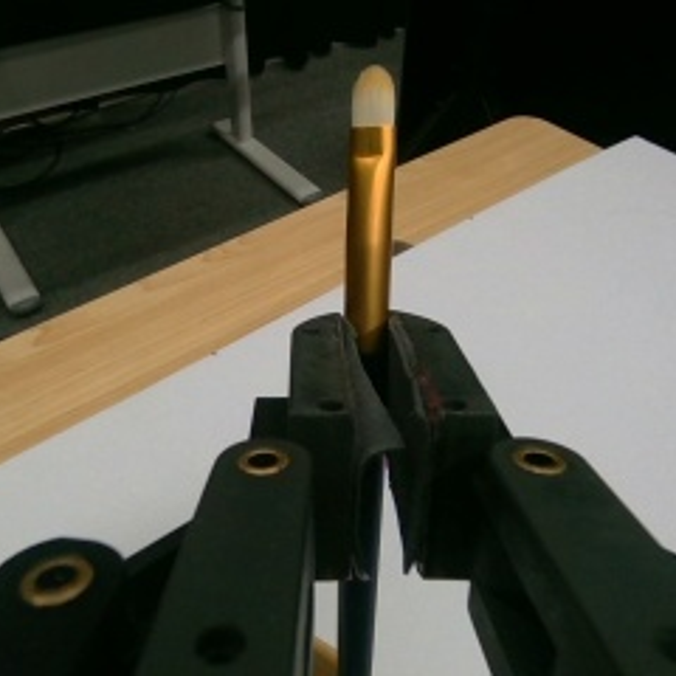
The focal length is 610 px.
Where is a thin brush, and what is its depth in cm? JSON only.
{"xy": [370, 226], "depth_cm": 10.1}
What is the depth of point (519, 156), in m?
0.498
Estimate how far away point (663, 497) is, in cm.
27.2
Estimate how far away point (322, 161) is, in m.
1.693
